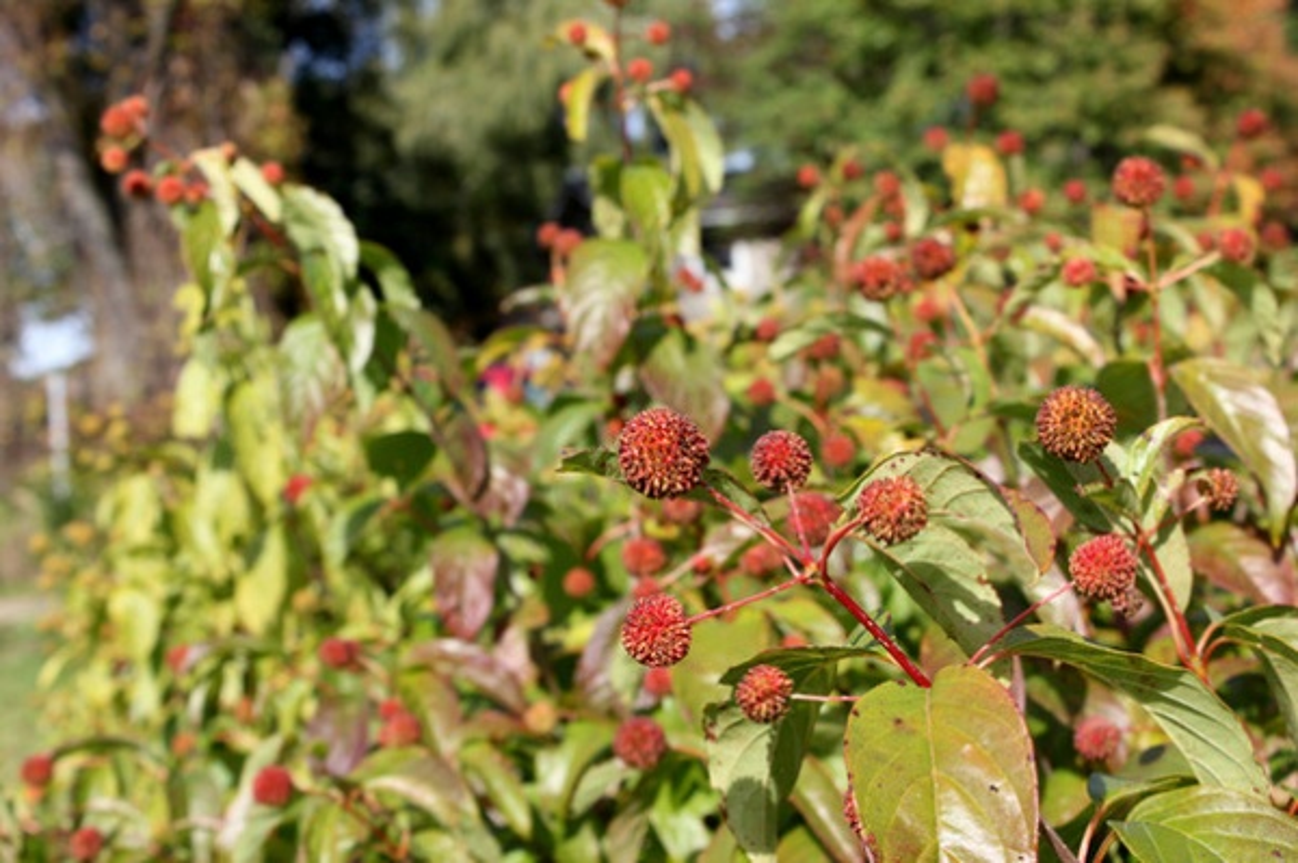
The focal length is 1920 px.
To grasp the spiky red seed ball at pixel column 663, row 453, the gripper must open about 0.018 m.
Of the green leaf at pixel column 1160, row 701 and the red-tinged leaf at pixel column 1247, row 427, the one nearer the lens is the green leaf.
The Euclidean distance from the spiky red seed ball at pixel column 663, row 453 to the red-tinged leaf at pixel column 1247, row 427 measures 0.213 m.
